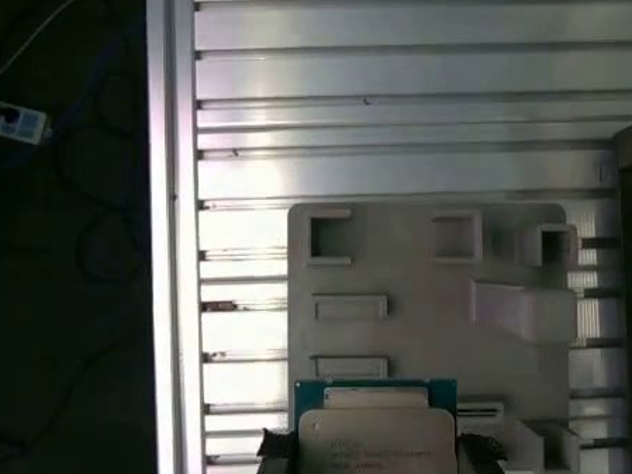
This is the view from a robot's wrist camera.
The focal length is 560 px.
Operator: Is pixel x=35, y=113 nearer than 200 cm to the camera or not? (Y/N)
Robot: Y
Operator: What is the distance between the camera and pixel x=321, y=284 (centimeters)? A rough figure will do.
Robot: 43
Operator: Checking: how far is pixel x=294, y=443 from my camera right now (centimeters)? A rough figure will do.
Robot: 15
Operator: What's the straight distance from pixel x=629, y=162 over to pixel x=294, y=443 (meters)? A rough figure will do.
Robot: 0.36
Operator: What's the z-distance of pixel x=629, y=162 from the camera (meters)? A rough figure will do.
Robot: 0.40
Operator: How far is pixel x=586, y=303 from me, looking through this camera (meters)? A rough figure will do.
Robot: 0.43
